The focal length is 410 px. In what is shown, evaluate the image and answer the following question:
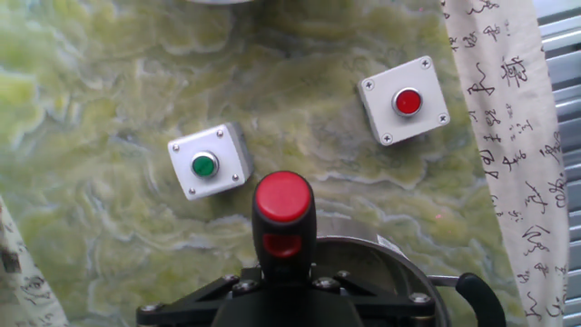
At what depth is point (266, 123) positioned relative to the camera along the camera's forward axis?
0.520 m

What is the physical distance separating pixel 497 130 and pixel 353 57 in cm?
19.2

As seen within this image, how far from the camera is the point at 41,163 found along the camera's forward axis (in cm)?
54.0

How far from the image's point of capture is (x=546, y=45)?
19.34 inches

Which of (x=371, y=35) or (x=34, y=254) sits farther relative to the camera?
(x=34, y=254)

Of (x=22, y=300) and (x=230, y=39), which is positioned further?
(x=22, y=300)

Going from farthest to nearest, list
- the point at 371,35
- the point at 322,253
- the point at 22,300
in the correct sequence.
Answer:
the point at 22,300, the point at 322,253, the point at 371,35

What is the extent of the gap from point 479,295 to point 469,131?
0.651ft

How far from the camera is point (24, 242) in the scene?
55.5cm

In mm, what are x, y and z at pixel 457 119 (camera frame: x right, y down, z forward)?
(202, -50, 507)

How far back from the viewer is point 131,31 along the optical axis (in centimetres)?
51.0

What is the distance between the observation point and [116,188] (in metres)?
0.543

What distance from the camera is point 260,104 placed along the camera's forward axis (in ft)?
1.694

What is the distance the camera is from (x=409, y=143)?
51.5cm

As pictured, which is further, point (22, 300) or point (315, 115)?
point (22, 300)

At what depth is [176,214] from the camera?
546 millimetres

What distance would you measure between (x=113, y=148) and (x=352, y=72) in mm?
321

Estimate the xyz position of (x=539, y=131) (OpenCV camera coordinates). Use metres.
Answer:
(0.299, -0.034, 0.500)

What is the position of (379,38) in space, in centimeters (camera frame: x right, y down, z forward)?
(10.5, -14.6, 49.6)

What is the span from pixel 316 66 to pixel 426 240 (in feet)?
0.865

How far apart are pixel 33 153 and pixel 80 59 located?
140 mm

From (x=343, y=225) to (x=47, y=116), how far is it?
40.1 cm

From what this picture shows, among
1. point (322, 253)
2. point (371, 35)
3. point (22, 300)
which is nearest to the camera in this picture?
point (371, 35)
